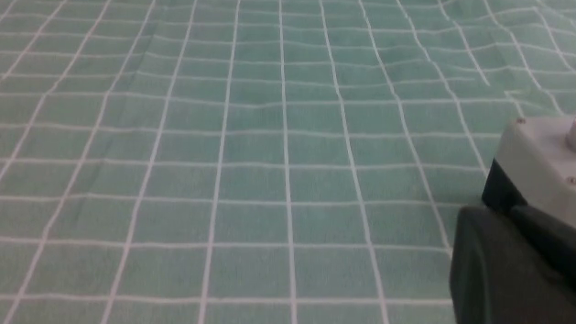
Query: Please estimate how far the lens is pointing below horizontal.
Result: 38°
